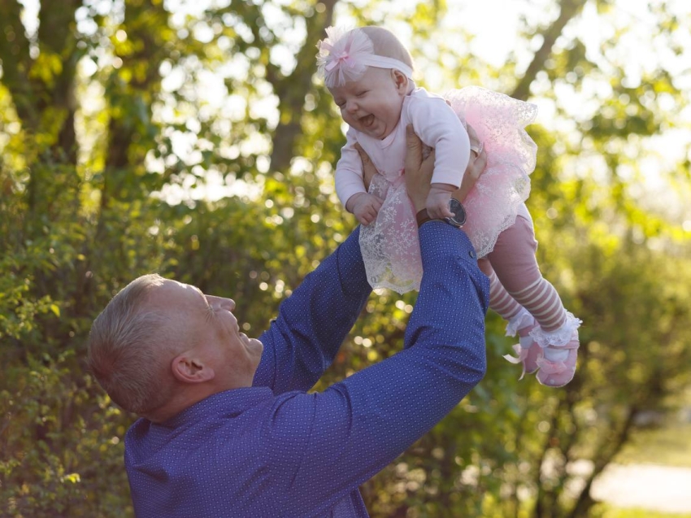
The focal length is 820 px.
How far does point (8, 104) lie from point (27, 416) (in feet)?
21.7

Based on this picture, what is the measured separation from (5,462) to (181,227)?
1.50 metres

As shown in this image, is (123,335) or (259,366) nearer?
(123,335)

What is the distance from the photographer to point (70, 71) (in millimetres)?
6852

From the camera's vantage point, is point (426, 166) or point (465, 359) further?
point (426, 166)

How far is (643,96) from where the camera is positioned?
786cm

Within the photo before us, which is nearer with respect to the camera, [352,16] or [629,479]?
[352,16]

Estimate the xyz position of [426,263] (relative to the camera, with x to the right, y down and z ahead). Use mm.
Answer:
(190, 11, 1923)

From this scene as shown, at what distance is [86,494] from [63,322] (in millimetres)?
681

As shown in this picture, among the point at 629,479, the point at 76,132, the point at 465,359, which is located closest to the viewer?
the point at 465,359

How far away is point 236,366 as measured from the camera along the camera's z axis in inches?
79.4

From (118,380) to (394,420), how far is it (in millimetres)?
660

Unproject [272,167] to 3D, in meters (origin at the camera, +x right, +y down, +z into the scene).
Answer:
(-0.58, -0.73, 6.53)

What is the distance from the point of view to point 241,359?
2.03 meters

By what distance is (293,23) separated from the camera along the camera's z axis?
6.35 meters

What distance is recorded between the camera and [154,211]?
3773mm

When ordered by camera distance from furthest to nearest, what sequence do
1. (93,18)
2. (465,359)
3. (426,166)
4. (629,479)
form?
(629,479), (93,18), (426,166), (465,359)

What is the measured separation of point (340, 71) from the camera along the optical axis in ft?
7.37

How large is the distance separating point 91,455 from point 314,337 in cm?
125

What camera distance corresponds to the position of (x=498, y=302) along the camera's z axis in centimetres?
253

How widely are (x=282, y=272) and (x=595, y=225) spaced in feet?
19.2

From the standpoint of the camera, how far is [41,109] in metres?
7.45

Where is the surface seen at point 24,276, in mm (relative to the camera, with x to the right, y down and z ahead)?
(-1146, 61, 2922)
